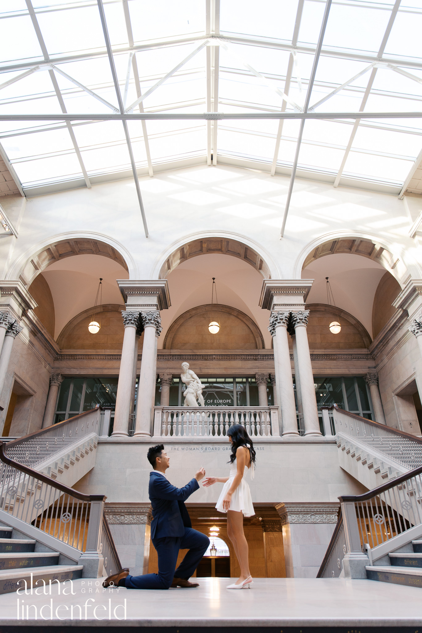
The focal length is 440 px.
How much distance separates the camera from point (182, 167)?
17203 mm

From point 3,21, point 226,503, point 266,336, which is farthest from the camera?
point 266,336

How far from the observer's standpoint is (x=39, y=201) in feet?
52.7

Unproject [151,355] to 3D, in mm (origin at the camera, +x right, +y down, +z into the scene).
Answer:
(-1873, 1212, 13617)

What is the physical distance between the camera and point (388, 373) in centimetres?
1833

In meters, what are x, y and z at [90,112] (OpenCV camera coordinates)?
(-3.84, -6.51, 13.88)

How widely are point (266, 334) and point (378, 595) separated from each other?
54.7 feet

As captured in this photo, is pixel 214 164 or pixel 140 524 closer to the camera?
pixel 140 524

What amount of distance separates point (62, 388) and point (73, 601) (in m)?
17.4

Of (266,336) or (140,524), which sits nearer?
(140,524)

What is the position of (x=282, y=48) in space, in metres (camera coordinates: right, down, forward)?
(1.98, -7.36, 11.99)

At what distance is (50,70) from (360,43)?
8372mm

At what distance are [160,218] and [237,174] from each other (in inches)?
145

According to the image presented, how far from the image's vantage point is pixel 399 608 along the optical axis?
10.2 feet

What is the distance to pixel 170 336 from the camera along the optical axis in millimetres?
20656

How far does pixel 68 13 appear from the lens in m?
10.8

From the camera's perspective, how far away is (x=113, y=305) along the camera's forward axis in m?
21.2

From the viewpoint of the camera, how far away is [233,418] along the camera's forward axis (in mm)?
13078

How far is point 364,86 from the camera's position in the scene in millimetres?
12734

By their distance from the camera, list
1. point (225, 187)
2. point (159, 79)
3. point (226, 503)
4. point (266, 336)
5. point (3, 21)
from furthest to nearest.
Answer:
point (266, 336) → point (225, 187) → point (159, 79) → point (3, 21) → point (226, 503)

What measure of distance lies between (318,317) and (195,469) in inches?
471

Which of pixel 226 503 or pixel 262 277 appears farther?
pixel 262 277

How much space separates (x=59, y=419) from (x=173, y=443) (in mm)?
9369
